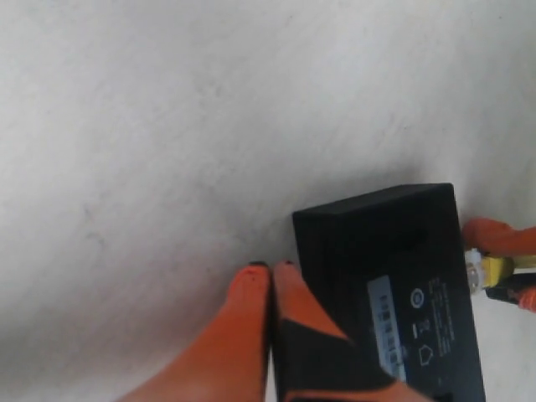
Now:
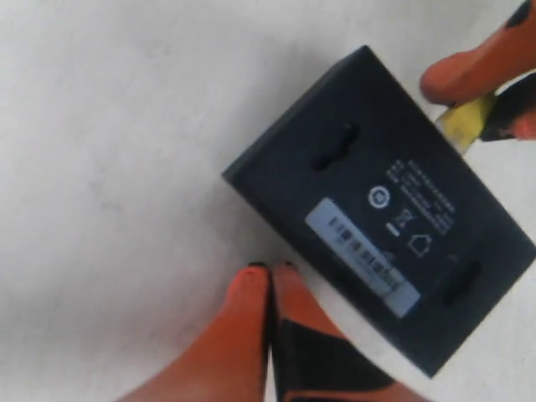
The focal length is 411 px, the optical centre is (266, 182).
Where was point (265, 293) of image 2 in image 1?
on the gripper
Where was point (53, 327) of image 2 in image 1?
out of view
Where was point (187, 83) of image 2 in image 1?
[211, 137]
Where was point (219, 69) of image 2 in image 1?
[248, 133]
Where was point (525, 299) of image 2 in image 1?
out of view
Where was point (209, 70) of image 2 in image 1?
[238, 131]
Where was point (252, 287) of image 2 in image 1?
on the gripper
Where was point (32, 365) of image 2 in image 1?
out of view
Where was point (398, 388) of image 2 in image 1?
on the gripper
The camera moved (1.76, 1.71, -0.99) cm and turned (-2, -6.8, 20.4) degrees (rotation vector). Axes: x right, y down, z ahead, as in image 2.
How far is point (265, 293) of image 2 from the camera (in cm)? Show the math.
In image 1: it moves with the camera, so can't triangulate
Depth by eye ~ 9.7 cm
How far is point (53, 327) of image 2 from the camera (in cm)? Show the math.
In image 1: out of view, so can't triangulate
Depth by eye ~ 9.9 cm
